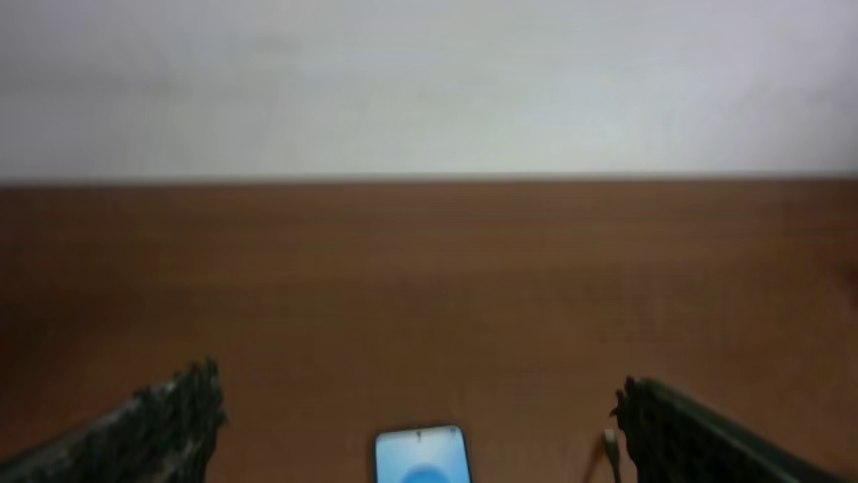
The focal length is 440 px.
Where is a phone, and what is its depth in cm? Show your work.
Location: (421, 455)
Endpoints: (376, 454), (465, 454)
Size in pixels = 465 - 376 = 89 px
Real size: about 7.3 cm
Depth = focal length * real size / size in pixels = 440 * 7.3 / 89 = 36.1 cm
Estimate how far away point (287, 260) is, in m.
0.466
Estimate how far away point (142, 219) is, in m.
0.480
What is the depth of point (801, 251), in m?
0.555
